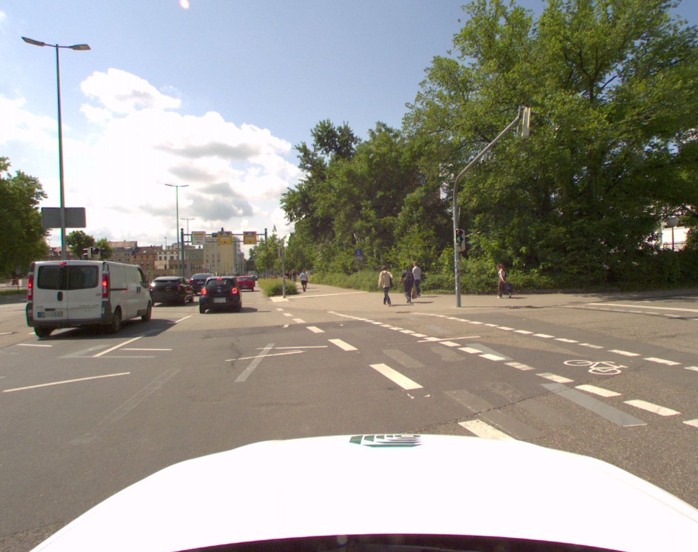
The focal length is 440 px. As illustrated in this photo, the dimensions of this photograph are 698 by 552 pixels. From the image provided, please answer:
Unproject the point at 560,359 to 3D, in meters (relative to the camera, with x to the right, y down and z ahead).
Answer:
(3.41, 1.32, 6.78)

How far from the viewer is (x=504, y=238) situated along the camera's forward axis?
23.9 metres

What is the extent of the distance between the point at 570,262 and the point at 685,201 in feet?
32.2

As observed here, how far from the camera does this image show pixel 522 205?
2629 centimetres

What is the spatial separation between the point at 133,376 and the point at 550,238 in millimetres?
20618

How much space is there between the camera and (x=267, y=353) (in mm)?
8335

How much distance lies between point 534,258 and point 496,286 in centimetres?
276

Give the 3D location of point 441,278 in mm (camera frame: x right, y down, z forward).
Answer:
(5193, 113, 23829)

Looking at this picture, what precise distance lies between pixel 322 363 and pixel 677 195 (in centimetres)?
2740

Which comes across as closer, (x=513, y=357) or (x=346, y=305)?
(x=513, y=357)

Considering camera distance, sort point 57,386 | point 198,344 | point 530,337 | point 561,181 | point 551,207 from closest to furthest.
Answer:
point 57,386 → point 530,337 → point 198,344 → point 561,181 → point 551,207

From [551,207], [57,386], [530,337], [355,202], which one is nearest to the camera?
[57,386]

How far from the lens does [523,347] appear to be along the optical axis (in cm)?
782

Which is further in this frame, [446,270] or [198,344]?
[446,270]

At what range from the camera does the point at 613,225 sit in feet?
71.2

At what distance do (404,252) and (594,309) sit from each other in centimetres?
1363

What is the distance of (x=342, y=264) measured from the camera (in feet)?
130

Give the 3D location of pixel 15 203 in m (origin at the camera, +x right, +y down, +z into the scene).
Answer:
(-35.43, -7.69, 49.21)

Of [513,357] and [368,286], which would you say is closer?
[513,357]

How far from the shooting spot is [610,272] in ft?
73.9

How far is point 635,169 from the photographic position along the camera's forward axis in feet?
76.5

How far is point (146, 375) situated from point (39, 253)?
66.4 m

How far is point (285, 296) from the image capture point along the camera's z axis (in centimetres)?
2763
